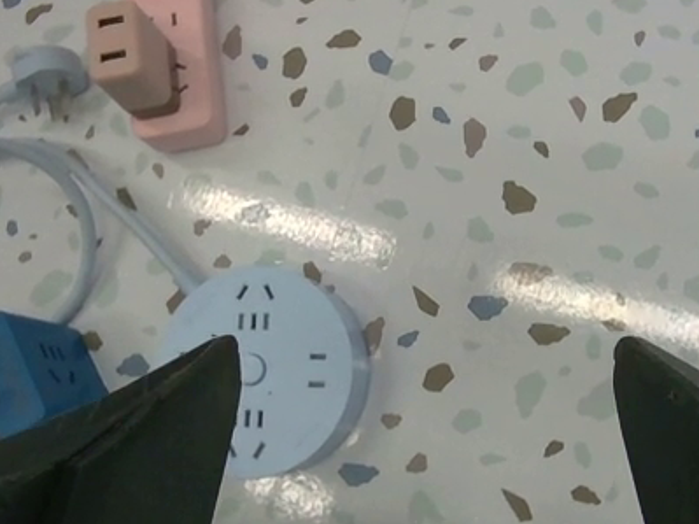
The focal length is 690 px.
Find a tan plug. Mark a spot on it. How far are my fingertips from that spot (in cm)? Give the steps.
Where the fingertips would meet: pixel (424, 354), depth ≈ 14.9 cm
Tan plug: pixel (132, 55), depth ≈ 31.5 cm
Ahead = object depth - fingertip depth = 31.5 - 14.9 = 16.6 cm
Right of the fingertips ≈ -13.6 cm
Down from the fingertips ≈ -11.8 cm
Total distance = √(ahead² + right² + down²) = √(16.6² + (-13.6)² + (-11.8)²) = 24.5 cm
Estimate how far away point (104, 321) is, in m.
0.374
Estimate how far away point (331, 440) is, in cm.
32.1
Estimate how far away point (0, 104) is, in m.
0.396
